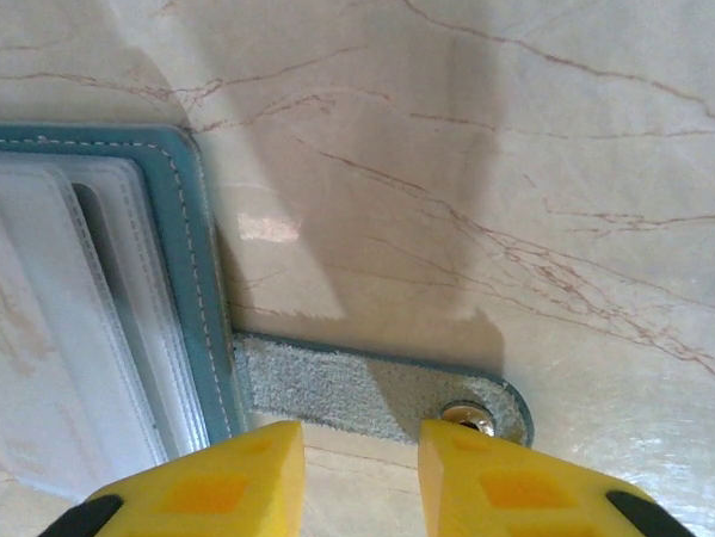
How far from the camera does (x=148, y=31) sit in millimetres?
71

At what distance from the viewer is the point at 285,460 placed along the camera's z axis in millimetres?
75

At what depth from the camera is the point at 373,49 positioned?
64 mm

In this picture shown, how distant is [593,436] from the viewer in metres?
0.09

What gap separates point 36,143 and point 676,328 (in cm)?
11.2

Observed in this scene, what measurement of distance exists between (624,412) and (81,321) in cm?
10.2

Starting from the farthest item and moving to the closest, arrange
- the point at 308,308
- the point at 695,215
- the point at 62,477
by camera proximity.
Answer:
1. the point at 62,477
2. the point at 308,308
3. the point at 695,215

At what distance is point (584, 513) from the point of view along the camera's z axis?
5.8 centimetres

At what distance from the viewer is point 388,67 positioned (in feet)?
0.21

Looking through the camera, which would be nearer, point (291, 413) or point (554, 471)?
point (554, 471)

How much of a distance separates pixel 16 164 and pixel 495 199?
0.08 metres

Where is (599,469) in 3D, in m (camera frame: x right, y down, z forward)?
(0.047, 0.039, 0.091)

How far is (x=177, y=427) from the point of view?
0.10m

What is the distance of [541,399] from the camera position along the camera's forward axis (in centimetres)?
8.6

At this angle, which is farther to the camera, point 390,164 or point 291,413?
point 291,413

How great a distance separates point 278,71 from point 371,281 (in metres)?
0.04

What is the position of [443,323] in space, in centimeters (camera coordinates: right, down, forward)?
(1.5, 1.0, 8.4)
